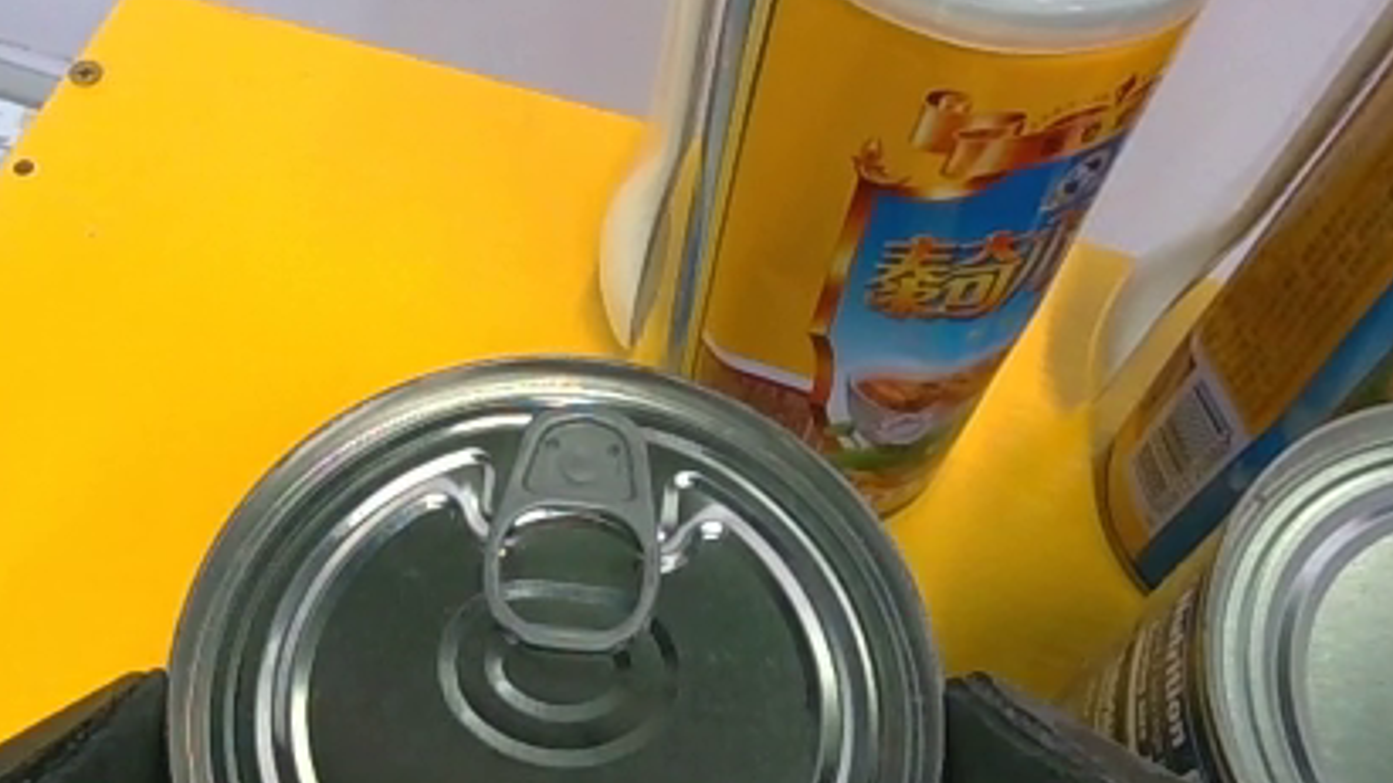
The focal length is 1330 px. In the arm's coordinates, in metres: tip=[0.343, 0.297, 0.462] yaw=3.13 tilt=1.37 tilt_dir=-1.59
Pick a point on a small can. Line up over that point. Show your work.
Small can: pixel (557, 727)
Spot straight below the gripper: (558, 689)
Offset right in the picture: about -0.001 m
Offset up in the picture: about -0.011 m
Picture right, in the arm's axes = (cos(yaw), sin(yaw)) = (cos(3.13), sin(3.13)) = (-1.000, 0.012)
Picture up, in the arm's axes = (-sin(yaw), cos(yaw)) = (-0.012, -1.000)
Move = offset right * picture right + offset up * picture up = -0.001 * (-1.000, 0.012) + (-0.011) * (-0.012, -1.000) = (0.001, 0.011) m
Goal = tip + move = (0.343, 0.297) + (0.001, 0.011) = (0.344, 0.308) m
Length of the move = sqrt(0.001^2 + 0.011^2) = 0.011 m
Lined up before the move (within 0.02 m)? 0.011 < 0.02, so yes
